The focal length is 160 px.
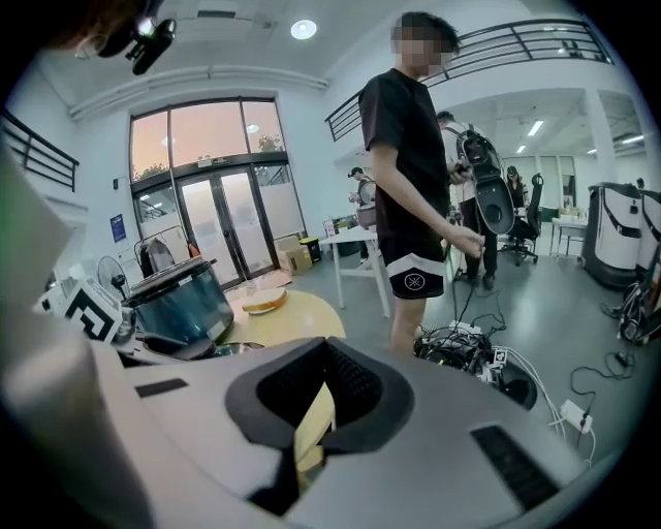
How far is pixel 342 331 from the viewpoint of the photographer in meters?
0.30

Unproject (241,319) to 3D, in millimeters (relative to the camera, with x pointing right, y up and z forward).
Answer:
(-259, -173, 408)

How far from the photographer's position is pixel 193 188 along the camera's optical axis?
91.30 inches

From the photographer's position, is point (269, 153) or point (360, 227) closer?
point (360, 227)

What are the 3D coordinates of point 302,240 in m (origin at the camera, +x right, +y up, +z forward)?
(-0.613, 0.473, 3.469)

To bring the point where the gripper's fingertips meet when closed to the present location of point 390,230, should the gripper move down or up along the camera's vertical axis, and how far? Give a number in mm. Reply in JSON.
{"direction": "up", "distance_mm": 154}

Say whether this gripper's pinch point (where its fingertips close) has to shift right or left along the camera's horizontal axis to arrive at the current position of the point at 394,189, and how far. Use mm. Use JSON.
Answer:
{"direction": "right", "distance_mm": 191}

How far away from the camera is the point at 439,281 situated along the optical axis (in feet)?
1.53

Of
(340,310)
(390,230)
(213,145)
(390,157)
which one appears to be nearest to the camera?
(390,157)

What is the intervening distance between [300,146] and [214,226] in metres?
2.66

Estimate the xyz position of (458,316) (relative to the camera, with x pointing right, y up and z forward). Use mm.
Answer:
(1036, -447, 1005)

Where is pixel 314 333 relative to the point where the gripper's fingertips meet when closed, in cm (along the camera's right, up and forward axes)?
(-2.4, -9.9, 20.5)

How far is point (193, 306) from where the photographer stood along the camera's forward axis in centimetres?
26.8

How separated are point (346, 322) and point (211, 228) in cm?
307.4

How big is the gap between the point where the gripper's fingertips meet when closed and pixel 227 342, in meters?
0.35

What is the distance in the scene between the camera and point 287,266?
2.92m

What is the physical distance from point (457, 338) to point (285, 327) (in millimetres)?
1067

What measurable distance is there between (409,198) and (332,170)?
4040 millimetres

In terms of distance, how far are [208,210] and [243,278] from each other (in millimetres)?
1595

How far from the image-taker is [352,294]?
178.9 cm

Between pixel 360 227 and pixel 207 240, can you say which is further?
pixel 207 240

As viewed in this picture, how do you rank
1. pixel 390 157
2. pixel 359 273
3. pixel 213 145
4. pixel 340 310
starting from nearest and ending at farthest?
pixel 390 157
pixel 359 273
pixel 340 310
pixel 213 145

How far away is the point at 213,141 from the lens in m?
2.34

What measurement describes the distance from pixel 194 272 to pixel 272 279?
9.237ft

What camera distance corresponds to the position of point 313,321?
0.35 metres

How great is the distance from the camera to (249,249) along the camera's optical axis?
3142mm

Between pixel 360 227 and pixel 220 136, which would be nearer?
pixel 360 227
